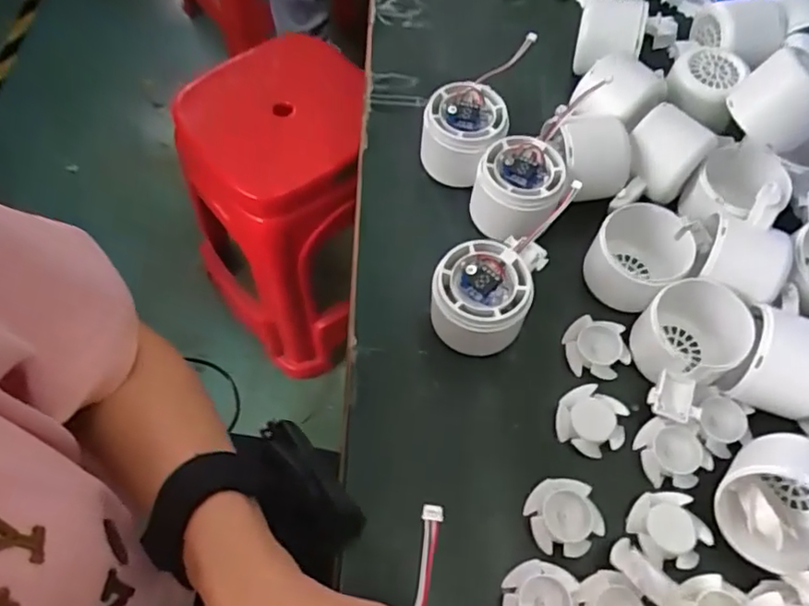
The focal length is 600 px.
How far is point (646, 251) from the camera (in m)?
0.379
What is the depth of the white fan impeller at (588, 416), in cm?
36.5
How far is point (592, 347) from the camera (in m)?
0.381
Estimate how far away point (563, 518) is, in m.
0.332
